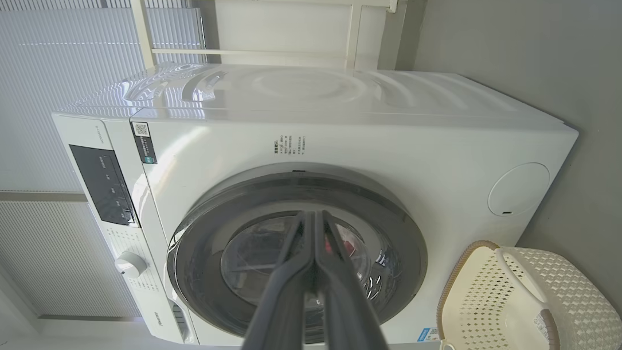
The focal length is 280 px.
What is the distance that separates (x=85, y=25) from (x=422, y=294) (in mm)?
1319

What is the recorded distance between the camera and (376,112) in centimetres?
40.5

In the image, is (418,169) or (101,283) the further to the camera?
(101,283)

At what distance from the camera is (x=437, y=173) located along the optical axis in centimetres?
41.4

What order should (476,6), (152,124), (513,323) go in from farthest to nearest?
(476,6) > (513,323) > (152,124)

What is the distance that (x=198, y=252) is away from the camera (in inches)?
17.54

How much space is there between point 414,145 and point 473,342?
437 mm

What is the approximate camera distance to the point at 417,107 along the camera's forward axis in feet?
1.398

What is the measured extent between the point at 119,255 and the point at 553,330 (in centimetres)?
67.0

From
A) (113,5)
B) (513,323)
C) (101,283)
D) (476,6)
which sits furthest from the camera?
(101,283)

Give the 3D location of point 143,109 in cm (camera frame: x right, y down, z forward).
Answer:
(-23.8, -9.2, 38.4)

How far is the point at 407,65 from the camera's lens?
96.0 cm

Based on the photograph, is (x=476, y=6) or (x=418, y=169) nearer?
(x=418, y=169)

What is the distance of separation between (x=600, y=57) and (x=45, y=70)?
1.540 m

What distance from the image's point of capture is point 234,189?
1.251 feet

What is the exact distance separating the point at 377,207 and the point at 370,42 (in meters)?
0.825

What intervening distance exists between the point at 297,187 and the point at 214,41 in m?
0.824

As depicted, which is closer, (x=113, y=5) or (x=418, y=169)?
(x=418, y=169)

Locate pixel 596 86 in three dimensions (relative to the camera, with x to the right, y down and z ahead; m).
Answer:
(0.416, -0.129, 0.391)

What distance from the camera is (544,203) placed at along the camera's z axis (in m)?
0.470

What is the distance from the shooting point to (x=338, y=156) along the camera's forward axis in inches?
15.54

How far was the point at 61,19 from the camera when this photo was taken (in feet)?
2.940

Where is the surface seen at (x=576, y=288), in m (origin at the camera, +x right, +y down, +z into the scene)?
(0.347, 0.148, 0.356)
